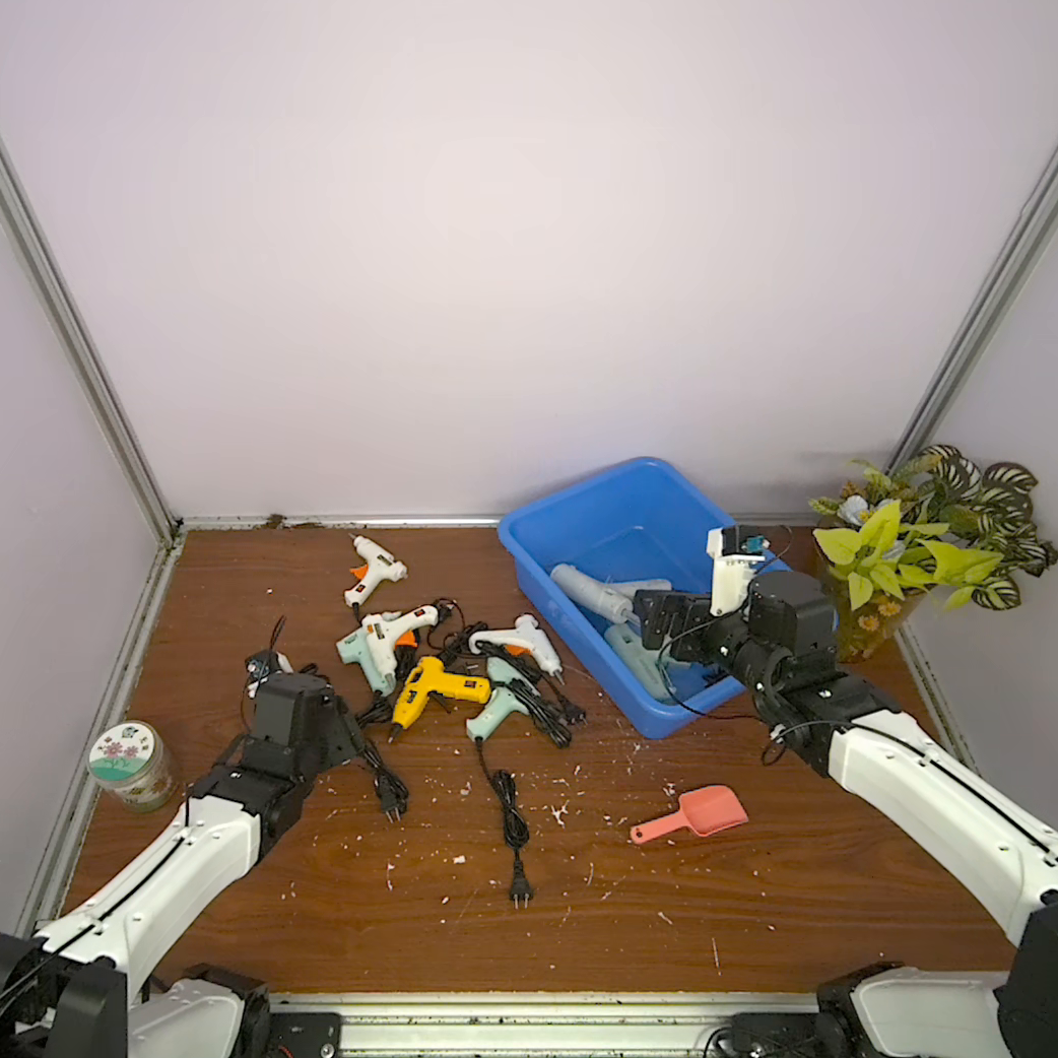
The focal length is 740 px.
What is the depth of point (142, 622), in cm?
117.8
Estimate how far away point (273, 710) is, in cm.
67.3
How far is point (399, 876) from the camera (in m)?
0.876
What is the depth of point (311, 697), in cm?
69.1
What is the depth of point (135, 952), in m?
0.460
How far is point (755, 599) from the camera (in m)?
0.645
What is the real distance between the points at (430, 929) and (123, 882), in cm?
42.4
